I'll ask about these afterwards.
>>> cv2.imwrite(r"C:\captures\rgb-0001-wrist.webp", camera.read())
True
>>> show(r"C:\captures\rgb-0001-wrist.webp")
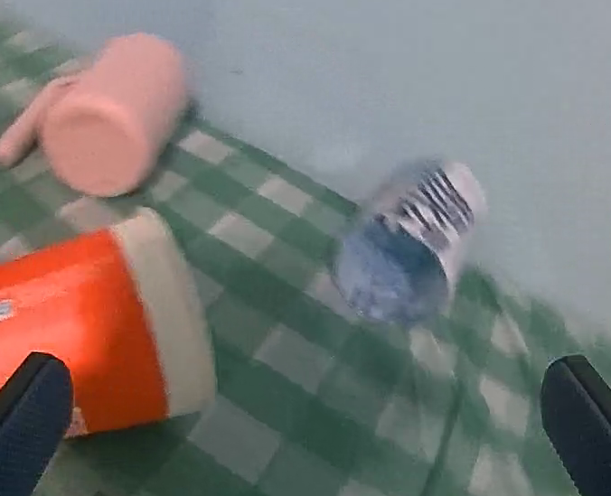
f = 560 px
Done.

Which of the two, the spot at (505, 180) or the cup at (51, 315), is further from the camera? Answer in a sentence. Of the spot at (505, 180) and the cup at (51, 315), the one farther from the camera is the spot at (505, 180).
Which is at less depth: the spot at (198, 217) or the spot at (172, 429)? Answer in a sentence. Comparing the spot at (198, 217) with the spot at (172, 429), the nearer to the camera is the spot at (172, 429).
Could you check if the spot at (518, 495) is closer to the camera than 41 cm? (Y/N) Y
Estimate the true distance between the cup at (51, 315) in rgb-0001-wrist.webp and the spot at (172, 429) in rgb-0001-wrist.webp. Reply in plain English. Straight-line distance, the cup at (51, 315) in rgb-0001-wrist.webp to the spot at (172, 429) in rgb-0001-wrist.webp: 9.3 cm.
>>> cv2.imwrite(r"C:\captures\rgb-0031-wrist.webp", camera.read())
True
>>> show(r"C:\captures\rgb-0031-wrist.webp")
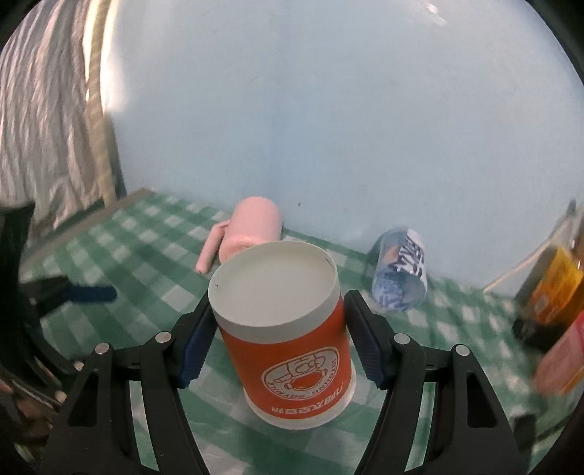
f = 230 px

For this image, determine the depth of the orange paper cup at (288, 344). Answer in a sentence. The scene depth at the orange paper cup at (288, 344) is 7.7 cm.
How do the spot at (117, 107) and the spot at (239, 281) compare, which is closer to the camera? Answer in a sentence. In the depth comparison of the spot at (117, 107) and the spot at (239, 281), the closer one is the spot at (239, 281).
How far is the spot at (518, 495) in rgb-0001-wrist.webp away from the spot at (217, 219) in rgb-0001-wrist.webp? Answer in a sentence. As the crow flies, the spot at (518, 495) in rgb-0001-wrist.webp to the spot at (217, 219) in rgb-0001-wrist.webp is 24.2 cm.
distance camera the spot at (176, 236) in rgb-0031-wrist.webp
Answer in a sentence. From where the picture was taken, the spot at (176, 236) in rgb-0031-wrist.webp is about 34.3 cm away.
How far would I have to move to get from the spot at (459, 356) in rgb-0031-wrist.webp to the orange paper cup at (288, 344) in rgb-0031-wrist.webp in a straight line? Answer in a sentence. The actual distance between the spot at (459, 356) in rgb-0031-wrist.webp and the orange paper cup at (288, 344) in rgb-0031-wrist.webp is close to 6.7 cm.
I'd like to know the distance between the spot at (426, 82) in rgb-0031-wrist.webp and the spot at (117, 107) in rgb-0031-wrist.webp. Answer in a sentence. The spot at (117, 107) in rgb-0031-wrist.webp lies at a distance from the spot at (426, 82) in rgb-0031-wrist.webp of about 70.2 cm.
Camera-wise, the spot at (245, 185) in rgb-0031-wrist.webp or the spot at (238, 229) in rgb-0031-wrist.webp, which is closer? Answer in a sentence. Of the two, the spot at (245, 185) in rgb-0031-wrist.webp and the spot at (238, 229) in rgb-0031-wrist.webp, the one nearest the camera is the spot at (238, 229) in rgb-0031-wrist.webp.
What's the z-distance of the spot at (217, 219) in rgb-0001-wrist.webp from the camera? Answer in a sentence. The range from the camera to the spot at (217, 219) in rgb-0001-wrist.webp is 34.8 cm.
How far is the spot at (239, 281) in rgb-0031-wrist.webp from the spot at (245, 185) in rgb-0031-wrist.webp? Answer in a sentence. The distance separating the spot at (239, 281) in rgb-0031-wrist.webp and the spot at (245, 185) in rgb-0031-wrist.webp is roughly 31.5 cm.
